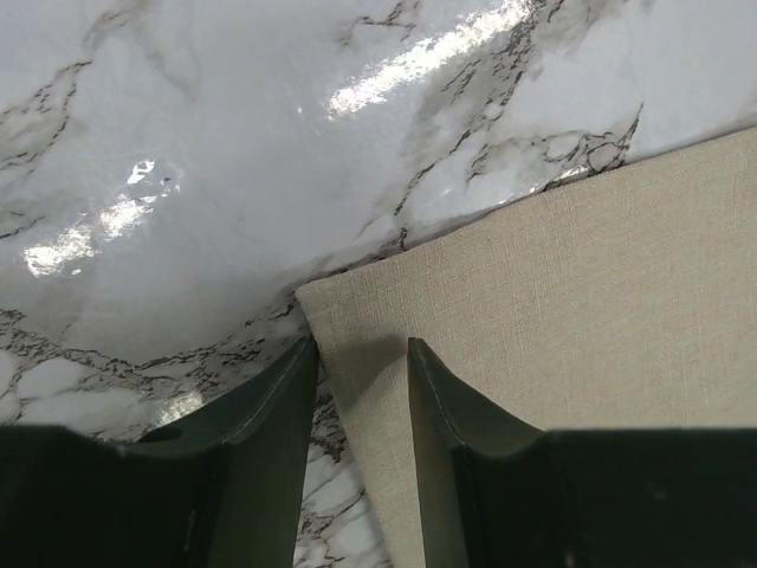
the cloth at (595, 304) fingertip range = 97 mm
